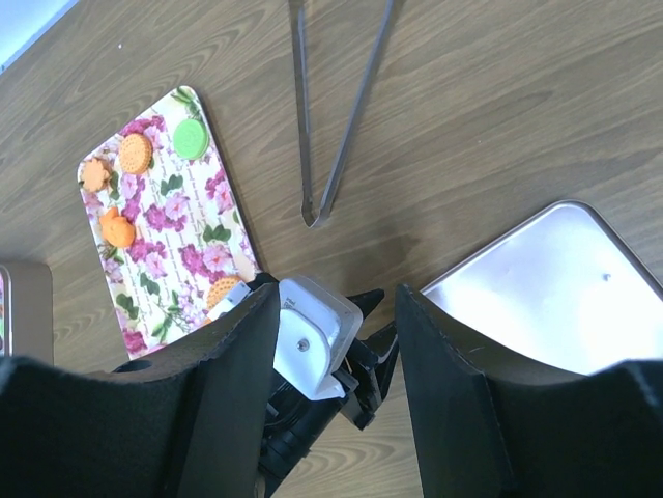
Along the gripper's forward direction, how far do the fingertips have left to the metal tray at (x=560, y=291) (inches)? Approx. 4 in.
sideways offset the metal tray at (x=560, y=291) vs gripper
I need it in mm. 178 mm to the right.
